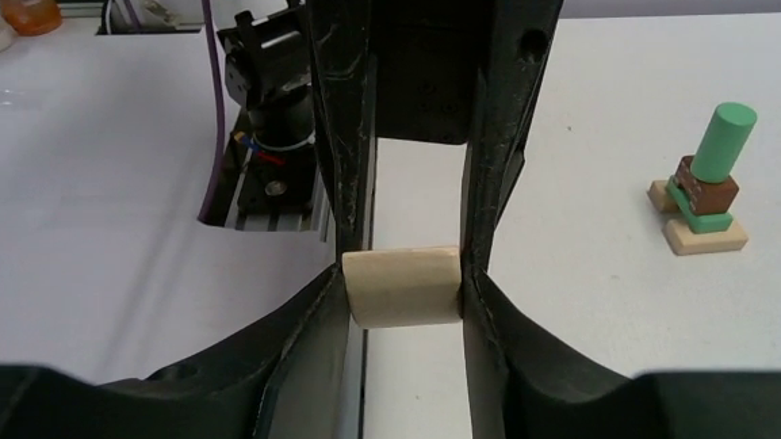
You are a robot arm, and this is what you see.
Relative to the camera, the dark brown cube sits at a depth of 42.9 centimetres.
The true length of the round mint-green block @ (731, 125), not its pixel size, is 6.5 centimetres.
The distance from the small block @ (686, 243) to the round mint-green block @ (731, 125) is 10.6 centimetres.
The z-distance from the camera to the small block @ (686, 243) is 44.5 centimetres.
